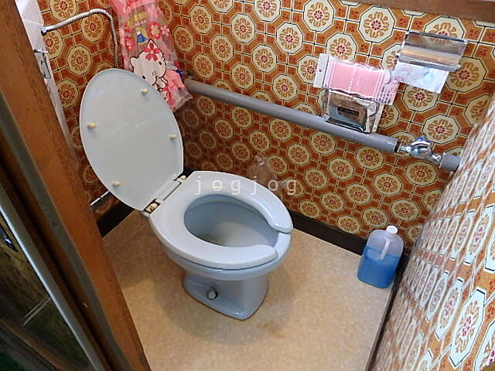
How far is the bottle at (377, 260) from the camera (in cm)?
135.9
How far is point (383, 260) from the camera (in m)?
1.317
